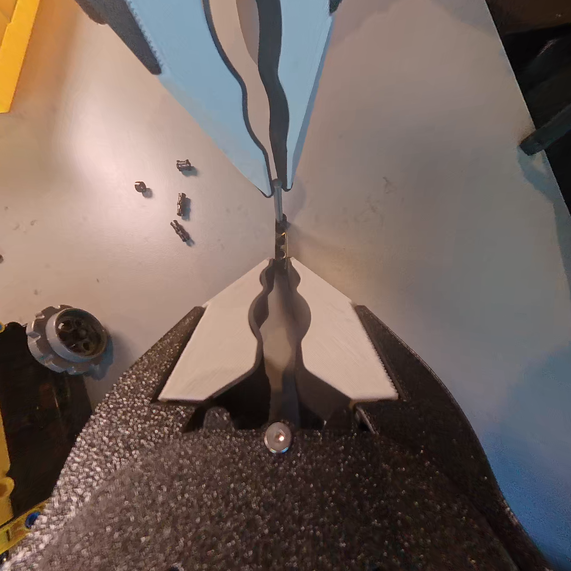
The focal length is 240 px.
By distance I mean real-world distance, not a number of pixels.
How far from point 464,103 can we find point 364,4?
123mm

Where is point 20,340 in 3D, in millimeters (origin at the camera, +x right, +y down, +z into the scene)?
(-140, 29, 127)

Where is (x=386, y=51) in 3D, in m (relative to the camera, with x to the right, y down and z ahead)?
(0.078, -0.182, 0.186)

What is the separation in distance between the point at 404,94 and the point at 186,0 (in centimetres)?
17.2

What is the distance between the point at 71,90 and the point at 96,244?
14.6 centimetres

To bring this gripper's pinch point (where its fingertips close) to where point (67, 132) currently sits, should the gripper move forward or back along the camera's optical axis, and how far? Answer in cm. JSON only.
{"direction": "forward", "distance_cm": 3.9}

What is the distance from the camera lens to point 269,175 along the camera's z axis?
0.379 ft

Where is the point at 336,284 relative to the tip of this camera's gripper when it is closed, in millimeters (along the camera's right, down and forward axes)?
(32, 14, -2)

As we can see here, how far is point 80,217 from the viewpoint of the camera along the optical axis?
0.569 ft

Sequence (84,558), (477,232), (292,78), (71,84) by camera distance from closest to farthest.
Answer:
(84,558)
(292,78)
(477,232)
(71,84)

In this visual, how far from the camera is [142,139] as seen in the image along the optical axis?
18.5cm

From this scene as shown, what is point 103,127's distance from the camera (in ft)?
0.624

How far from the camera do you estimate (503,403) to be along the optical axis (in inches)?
5.08

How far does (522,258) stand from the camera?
145 millimetres

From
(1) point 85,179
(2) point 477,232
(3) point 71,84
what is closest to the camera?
(2) point 477,232

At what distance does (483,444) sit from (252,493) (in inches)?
5.66

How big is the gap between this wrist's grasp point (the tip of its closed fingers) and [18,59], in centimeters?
29.6

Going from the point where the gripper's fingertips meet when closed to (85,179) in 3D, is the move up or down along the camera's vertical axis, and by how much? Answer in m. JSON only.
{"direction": "up", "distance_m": 0.065}

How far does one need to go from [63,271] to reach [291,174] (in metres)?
0.169

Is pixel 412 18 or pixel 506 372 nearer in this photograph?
pixel 506 372

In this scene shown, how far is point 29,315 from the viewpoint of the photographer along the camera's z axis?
15.9cm

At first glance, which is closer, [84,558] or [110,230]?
[84,558]

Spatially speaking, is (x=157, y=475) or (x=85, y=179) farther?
(x=85, y=179)

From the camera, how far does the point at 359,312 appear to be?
0.093m

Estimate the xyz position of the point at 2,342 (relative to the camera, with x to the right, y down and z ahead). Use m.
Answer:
(-0.143, 0.029, 0.121)

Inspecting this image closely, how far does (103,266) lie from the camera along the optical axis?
0.164 metres

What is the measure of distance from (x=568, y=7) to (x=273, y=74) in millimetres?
422
